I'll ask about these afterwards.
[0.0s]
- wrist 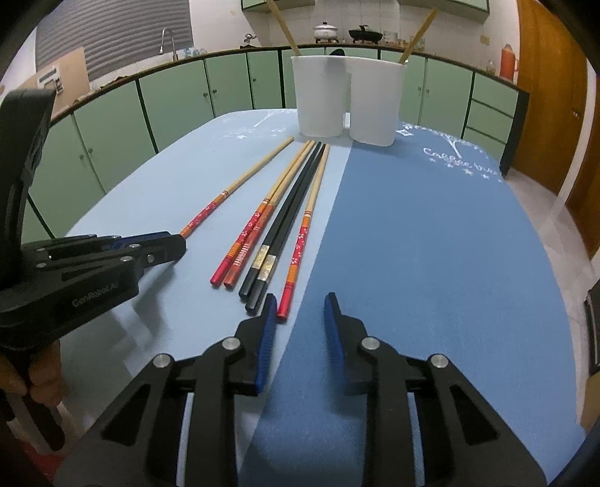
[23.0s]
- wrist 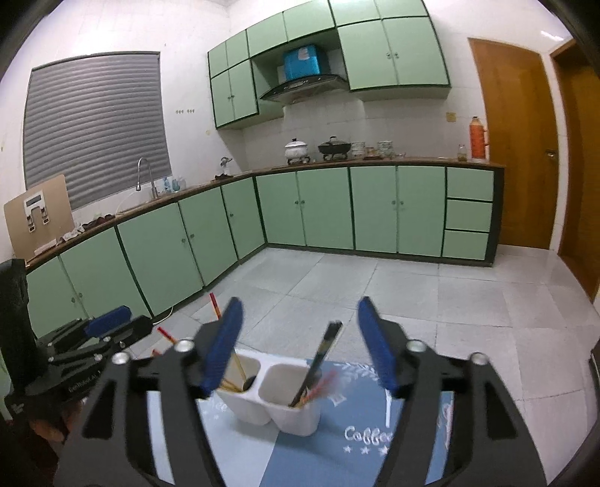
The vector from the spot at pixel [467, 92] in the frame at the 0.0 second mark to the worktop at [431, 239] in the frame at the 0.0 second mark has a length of sixty-nine inches.
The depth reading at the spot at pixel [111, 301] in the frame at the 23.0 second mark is forty-one inches.
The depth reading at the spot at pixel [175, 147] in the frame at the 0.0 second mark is thirteen inches.
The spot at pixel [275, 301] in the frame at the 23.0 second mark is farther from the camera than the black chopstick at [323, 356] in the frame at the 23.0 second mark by fifty inches.
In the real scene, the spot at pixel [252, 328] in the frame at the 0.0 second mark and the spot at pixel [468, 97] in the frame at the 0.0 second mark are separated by seventy-five inches, point to point.
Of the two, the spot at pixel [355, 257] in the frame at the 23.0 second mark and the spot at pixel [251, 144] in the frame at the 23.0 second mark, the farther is the spot at pixel [251, 144] in the frame at the 23.0 second mark.
